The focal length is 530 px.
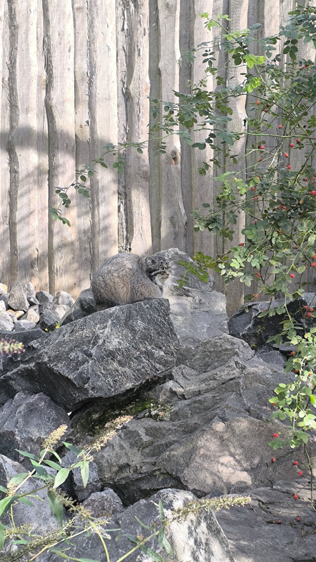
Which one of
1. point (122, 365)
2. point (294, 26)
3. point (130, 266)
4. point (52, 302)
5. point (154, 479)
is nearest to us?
point (294, 26)

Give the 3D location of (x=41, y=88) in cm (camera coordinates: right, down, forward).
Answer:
(-145, -240, 661)

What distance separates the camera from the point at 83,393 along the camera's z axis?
3.67m

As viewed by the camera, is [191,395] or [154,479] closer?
[154,479]

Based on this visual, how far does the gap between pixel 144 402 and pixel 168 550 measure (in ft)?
8.98

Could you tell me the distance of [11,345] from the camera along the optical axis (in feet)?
4.41

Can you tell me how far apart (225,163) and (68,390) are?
11.4ft

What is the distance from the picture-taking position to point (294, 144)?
648 centimetres

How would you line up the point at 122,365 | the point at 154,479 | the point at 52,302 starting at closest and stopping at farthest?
1. the point at 154,479
2. the point at 122,365
3. the point at 52,302

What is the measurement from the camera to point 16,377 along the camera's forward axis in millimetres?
3938

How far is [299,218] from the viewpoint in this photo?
2.74 meters

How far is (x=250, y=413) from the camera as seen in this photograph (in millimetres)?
3385

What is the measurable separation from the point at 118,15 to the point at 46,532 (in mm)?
6111

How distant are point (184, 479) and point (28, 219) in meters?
4.42

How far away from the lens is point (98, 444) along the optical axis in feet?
4.60

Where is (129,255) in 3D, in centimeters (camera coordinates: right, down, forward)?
(-27, -24, 491)

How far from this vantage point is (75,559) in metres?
1.19

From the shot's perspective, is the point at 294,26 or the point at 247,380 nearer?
the point at 294,26

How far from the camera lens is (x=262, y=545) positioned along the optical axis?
2.25 meters

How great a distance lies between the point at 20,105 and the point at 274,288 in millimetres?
5096

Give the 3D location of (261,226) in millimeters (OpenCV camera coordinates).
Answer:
(537, -280, 2740)

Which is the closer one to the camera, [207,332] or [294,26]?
[294,26]

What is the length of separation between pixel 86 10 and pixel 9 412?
16.5 feet
